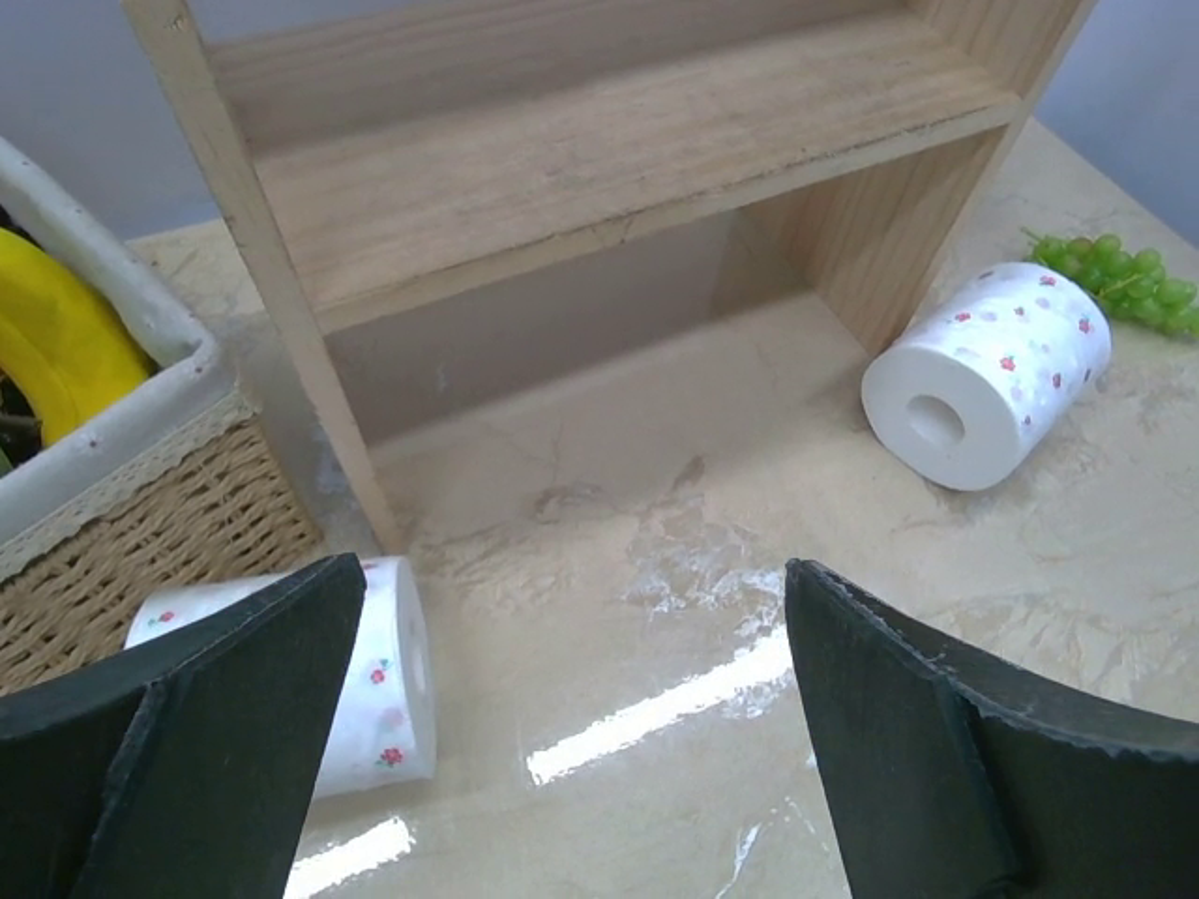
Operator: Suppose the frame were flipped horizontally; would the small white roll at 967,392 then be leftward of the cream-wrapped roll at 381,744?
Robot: yes
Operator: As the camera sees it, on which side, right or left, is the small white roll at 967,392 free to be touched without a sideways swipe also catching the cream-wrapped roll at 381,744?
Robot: right
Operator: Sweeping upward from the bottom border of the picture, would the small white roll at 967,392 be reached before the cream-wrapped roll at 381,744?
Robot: no
